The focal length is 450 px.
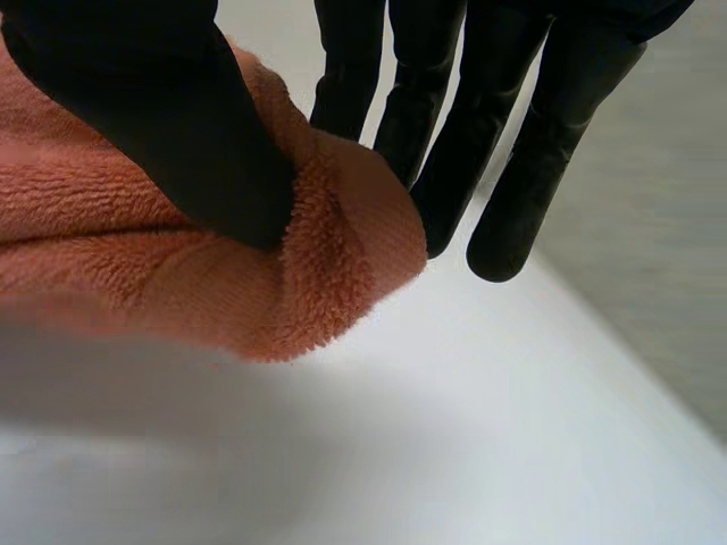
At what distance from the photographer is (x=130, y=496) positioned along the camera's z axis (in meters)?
0.169

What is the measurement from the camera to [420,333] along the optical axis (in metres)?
0.356

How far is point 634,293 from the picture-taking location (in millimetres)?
641

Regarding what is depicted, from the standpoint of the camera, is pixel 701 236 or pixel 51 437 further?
pixel 701 236

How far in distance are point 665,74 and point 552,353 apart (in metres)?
0.493

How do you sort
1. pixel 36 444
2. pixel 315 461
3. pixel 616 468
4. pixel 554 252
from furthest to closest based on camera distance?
pixel 554 252 → pixel 616 468 → pixel 315 461 → pixel 36 444

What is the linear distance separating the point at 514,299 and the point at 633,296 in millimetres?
241

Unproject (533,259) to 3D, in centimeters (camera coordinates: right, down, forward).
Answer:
(28.4, -1.5, 73.0)

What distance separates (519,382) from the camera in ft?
1.247

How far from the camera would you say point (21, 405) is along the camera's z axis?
0.178 metres

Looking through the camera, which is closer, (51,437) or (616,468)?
(51,437)

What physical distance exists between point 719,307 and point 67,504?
27.14 inches

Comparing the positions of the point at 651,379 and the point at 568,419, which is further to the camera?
the point at 651,379

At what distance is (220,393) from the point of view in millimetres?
222

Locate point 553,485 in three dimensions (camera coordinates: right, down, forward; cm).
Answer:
(12.9, 14.4, 29.5)

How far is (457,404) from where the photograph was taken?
30.9 cm

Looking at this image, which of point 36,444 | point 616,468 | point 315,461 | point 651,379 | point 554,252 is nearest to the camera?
point 36,444

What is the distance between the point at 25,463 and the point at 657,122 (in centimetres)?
80.2

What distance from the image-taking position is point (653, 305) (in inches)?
24.33

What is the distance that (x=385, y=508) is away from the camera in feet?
0.714

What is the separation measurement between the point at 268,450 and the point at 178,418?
0.044 metres

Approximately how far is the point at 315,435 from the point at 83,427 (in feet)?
0.343

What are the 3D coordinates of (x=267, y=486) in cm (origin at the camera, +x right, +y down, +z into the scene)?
(-4.1, 9.7, 19.7)
